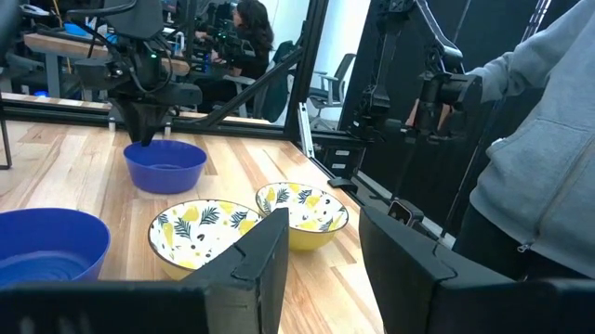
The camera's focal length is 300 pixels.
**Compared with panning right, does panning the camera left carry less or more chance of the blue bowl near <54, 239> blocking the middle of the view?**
More

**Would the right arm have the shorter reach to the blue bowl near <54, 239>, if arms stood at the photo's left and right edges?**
No

